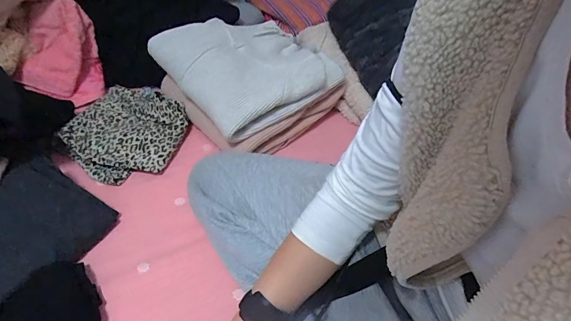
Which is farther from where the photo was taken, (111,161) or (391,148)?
(111,161)

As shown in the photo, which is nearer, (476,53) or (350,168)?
(476,53)

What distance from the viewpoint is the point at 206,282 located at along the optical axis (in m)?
0.552

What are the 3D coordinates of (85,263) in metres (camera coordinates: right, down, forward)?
(-0.314, 0.162, 0.561)

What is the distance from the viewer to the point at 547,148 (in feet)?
0.728

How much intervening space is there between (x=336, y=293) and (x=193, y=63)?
0.479 m

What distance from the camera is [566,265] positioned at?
0.186 meters

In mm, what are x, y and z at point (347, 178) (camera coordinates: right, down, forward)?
(66, 20, 389)

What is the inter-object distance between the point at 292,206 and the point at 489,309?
293 millimetres

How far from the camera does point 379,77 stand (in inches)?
29.24

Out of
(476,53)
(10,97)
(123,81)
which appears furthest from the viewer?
(123,81)

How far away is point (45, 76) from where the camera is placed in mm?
770

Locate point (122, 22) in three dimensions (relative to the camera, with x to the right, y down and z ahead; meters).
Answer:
(-0.381, -0.322, 0.856)

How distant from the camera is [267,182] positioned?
511mm

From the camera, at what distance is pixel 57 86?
790 millimetres

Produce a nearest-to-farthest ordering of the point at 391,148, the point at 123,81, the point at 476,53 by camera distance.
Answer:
the point at 476,53 → the point at 391,148 → the point at 123,81

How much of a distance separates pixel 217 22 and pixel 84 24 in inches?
12.20

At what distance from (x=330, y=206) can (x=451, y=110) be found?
6.82 inches

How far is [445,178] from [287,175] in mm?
288

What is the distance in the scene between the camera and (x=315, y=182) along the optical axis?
1.678 ft

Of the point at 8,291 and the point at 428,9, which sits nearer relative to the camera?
the point at 428,9

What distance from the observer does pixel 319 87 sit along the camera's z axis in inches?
27.44

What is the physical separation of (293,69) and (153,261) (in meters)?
0.420
